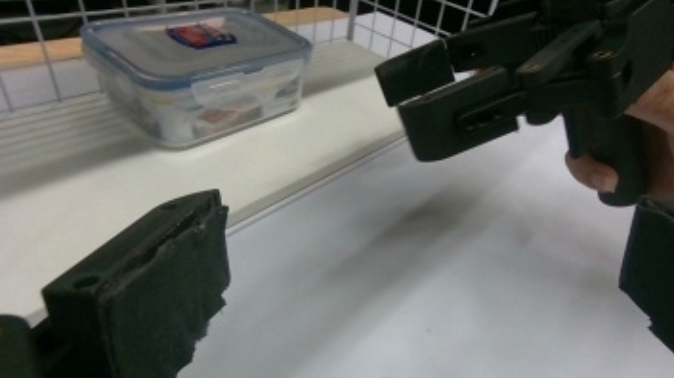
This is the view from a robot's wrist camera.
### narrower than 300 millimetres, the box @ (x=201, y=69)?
yes

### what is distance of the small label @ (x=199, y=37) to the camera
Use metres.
0.269 metres from the camera.

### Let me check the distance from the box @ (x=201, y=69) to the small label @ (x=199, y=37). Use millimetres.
Estimated: 47 millimetres.

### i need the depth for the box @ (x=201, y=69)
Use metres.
Looks like 0.237 metres.

